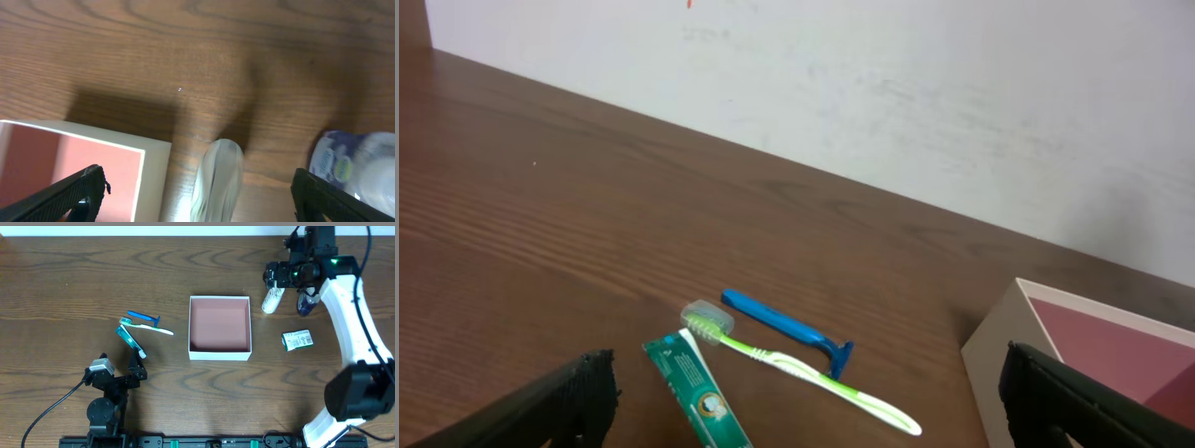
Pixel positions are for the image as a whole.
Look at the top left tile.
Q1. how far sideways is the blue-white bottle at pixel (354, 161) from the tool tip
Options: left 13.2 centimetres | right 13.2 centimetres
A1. right 13.2 centimetres

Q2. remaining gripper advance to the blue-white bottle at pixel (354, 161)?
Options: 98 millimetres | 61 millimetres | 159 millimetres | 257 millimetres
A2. 61 millimetres

